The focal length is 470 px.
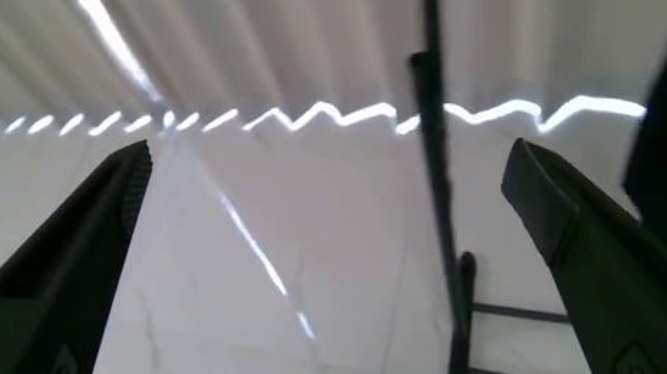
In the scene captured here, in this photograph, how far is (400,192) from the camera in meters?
1.27

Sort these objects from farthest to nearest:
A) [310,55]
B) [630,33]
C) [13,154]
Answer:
[13,154] → [310,55] → [630,33]

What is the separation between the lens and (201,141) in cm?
155.0

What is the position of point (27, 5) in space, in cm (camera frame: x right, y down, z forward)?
(-95.6, -57.1, 134.1)

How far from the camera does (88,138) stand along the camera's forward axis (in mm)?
1675

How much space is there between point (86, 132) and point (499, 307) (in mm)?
1529

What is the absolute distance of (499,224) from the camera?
3.814 feet

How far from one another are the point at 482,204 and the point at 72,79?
1.43 meters

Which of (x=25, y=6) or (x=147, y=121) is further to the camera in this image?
(x=147, y=121)

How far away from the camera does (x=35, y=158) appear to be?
1677 millimetres

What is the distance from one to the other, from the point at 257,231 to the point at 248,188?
161 millimetres

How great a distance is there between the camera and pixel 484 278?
109.3cm

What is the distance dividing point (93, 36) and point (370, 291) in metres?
1.15

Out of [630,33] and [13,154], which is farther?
[13,154]

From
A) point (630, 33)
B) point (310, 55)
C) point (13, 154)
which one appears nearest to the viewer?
point (630, 33)

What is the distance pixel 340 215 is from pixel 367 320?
0.980ft

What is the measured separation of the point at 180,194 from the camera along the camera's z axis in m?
1.44

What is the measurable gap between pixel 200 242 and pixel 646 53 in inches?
48.24

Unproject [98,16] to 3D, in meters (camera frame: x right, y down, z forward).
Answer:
(-0.712, -0.518, 1.324)

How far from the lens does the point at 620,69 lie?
1193 mm

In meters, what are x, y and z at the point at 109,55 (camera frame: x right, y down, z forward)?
(-0.736, -0.434, 1.449)

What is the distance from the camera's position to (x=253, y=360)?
3.552ft
